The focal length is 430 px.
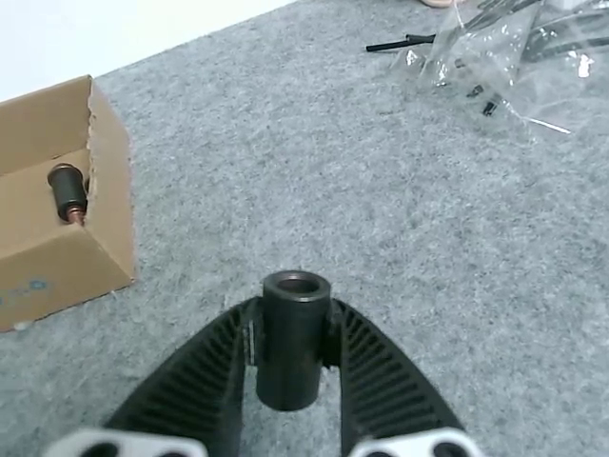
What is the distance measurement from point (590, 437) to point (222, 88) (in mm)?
326

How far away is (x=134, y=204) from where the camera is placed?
0.919 ft

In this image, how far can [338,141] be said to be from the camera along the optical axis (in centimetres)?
28.5

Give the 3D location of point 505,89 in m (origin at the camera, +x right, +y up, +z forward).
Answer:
(0.117, 0.086, 0.266)

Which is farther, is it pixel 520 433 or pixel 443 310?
pixel 443 310

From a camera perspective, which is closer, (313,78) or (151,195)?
(151,195)

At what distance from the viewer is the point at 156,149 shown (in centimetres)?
31.4

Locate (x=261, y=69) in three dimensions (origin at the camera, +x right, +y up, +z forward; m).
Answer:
(-0.045, 0.133, 0.358)

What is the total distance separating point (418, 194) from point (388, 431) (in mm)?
179

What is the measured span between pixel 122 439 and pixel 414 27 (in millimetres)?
373

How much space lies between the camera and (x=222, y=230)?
25.2 centimetres

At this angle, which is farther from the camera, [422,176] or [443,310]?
[422,176]

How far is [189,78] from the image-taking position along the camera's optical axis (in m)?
0.369

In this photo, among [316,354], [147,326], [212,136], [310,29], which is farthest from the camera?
[310,29]

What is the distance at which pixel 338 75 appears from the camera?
1.095 feet

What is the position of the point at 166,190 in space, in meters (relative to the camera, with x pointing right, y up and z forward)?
(-0.098, 0.025, 0.283)

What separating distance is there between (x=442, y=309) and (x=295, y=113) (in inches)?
7.16

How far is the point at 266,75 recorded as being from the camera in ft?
1.152

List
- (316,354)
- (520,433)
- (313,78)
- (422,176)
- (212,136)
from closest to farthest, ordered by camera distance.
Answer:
(316,354)
(520,433)
(422,176)
(212,136)
(313,78)

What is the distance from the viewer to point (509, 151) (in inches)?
9.96

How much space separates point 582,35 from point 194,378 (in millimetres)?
321

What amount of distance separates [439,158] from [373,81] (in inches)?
3.82

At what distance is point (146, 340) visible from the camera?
21.5 centimetres
